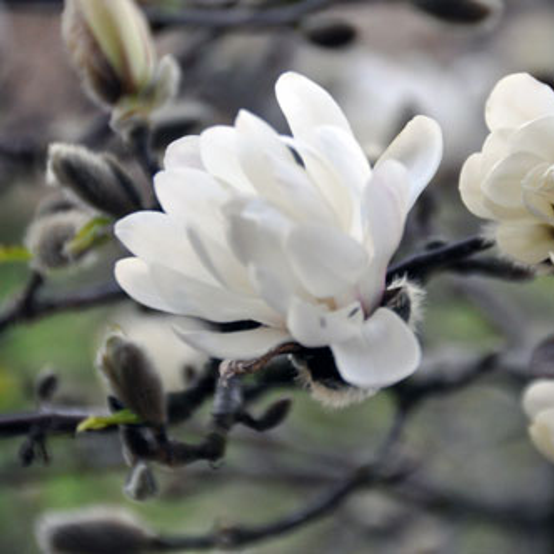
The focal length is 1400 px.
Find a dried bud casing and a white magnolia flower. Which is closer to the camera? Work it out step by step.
Dried bud casing: at (94, 179), depth: about 38.6 cm
White magnolia flower: at (282, 234), depth: about 32.2 cm
Compare the depths: 32.2 < 38.6
Answer: white magnolia flower
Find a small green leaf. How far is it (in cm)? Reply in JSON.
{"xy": [107, 421], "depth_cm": 36.6}
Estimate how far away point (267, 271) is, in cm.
32.1
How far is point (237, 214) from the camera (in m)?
0.320
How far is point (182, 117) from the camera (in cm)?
47.9
